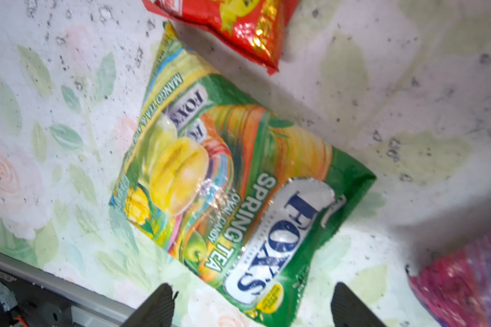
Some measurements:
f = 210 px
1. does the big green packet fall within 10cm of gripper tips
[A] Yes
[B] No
A
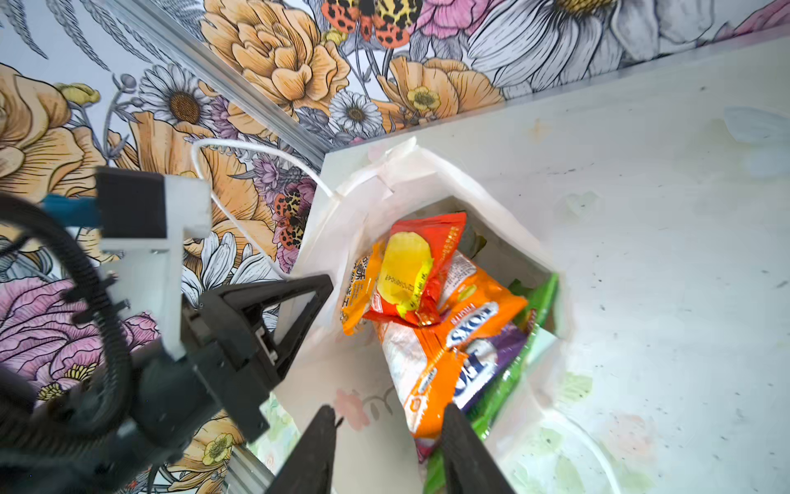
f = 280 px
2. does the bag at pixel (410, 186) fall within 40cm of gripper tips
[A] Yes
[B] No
A
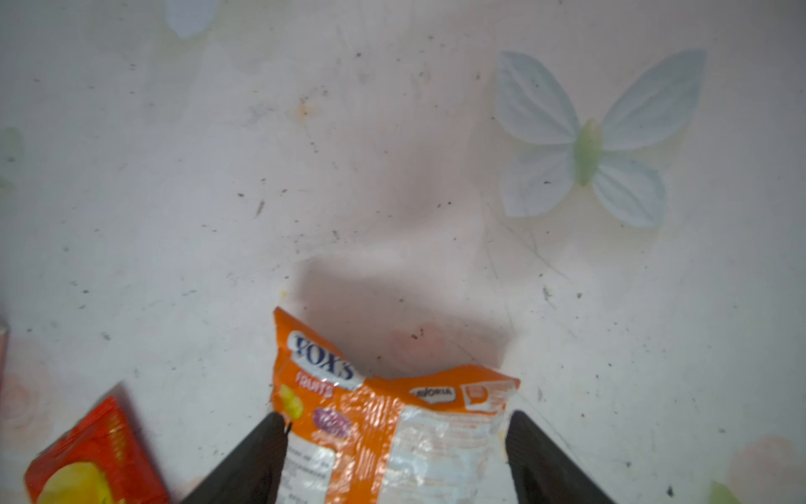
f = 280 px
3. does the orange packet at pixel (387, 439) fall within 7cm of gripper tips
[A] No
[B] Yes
B
